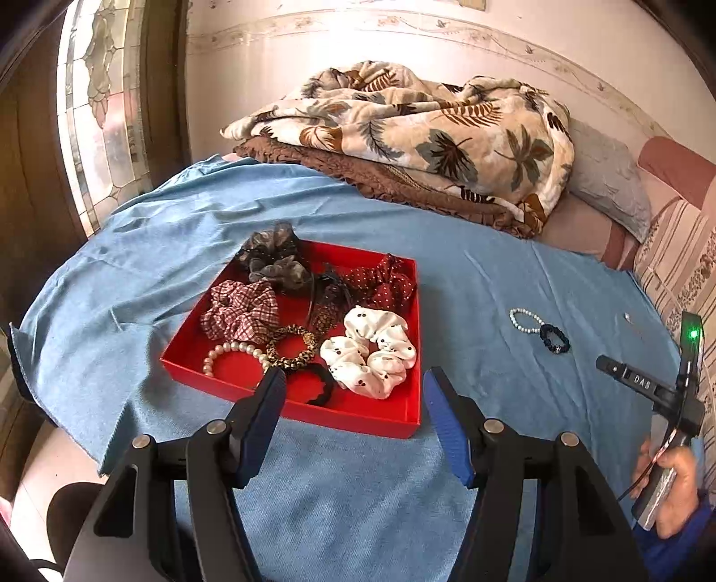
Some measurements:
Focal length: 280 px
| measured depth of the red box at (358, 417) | 198 millimeters |
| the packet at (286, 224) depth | Not found |
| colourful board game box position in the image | Not in view |
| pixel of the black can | Not in view |
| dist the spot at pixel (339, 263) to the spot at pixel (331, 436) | 239 millimeters |
